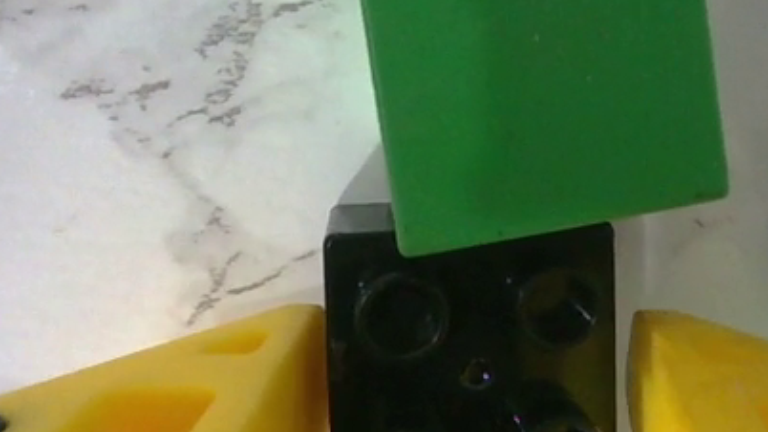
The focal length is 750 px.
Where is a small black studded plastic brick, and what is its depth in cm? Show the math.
Pixel: (467, 400)
Edge pixels: (328, 363), (614, 357)
Size in the image = sqrt((614 - 328)^2 + (363 - 357)^2) = 286 px
Actual size ≈ 3.3 cm
Distance from the camera = focal length * actual size / size in the image = 750 * 3.3 / 286 = 8.7 cm
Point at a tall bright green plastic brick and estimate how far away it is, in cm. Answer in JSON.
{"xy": [533, 20], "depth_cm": 6.6}
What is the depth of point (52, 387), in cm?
7.0
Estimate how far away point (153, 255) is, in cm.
9.3
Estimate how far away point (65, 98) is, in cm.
9.1
